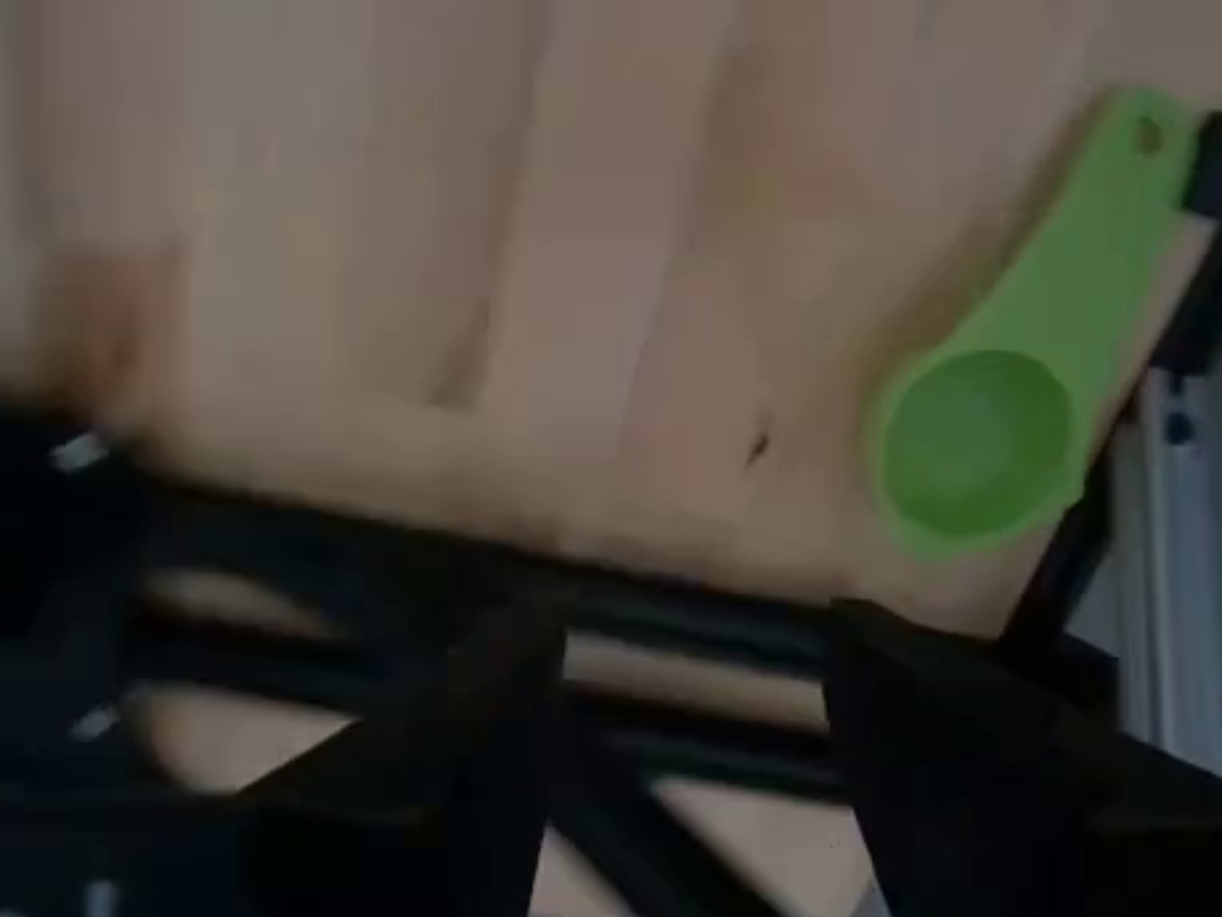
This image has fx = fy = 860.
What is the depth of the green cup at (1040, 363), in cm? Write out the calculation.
Actual span: about 13.2 cm
Edge pixels: (901, 543), (1189, 172)
Apparent span = sqrt((1189 - 901)^2 + (543 - 172)^2) = 470 px
Distance = focal length * actual span / apparent span = 860 * 13.2 / 470 = 24.2 cm
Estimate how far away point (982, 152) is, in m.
0.24
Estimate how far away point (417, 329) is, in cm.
26.1
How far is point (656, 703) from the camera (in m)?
0.33
